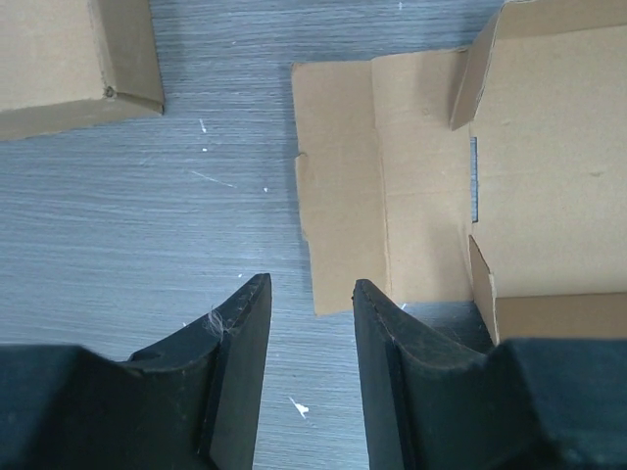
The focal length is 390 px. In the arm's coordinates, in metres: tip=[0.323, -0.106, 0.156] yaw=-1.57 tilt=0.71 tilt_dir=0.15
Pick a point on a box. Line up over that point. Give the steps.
Box: pixel (81, 68)
Where the gripper would land: (333, 227)
Offset right in the picture: about -0.149 m
Offset up in the picture: about 0.101 m
Picture right, in the arm's axes = (cos(yaw), sin(yaw)) = (cos(-1.57), sin(-1.57)) = (0.001, -1.000)
Picture up, in the arm's axes = (-sin(yaw), cos(yaw)) = (1.000, 0.001)
Move = offset right * picture right + offset up * picture up = -0.149 * (0.001, -1.000) + 0.101 * (1.000, 0.001) = (0.101, 0.149) m
New position = tip + move = (0.323, -0.106) + (0.101, 0.149) = (0.424, 0.043) m
Length of the move = sqrt(0.101^2 + 0.149^2) = 0.180 m
Lined up already (within 0.02 m)? 0.180 >= 0.02, so no
